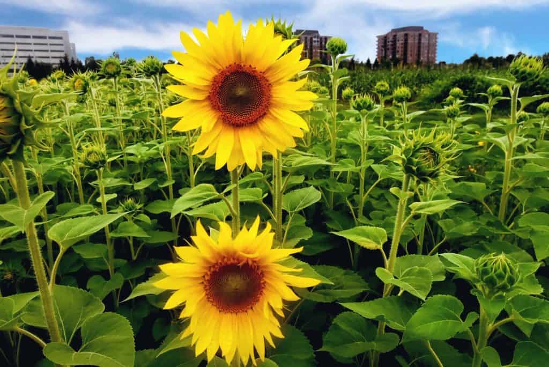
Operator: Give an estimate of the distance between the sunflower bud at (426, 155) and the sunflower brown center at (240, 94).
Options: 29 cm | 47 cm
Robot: 29 cm
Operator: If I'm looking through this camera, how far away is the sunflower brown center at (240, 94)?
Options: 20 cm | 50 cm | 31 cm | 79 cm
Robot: 79 cm
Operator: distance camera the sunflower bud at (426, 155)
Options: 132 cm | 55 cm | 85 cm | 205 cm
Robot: 85 cm
